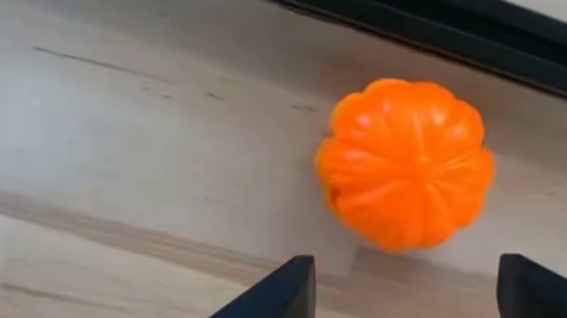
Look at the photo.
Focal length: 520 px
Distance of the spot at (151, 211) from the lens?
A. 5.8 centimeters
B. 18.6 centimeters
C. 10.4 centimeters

B

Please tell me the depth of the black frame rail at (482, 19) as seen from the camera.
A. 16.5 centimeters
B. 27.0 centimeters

A

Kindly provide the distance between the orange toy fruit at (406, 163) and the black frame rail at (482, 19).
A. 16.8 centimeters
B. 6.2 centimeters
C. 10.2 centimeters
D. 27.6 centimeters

B

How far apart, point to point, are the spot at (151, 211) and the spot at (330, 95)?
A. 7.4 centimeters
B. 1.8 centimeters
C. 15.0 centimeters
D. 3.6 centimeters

A

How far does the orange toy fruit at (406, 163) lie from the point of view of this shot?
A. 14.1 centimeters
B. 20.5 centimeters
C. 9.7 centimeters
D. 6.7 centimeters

A

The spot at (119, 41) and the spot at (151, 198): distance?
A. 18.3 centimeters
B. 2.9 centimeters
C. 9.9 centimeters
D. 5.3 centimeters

D

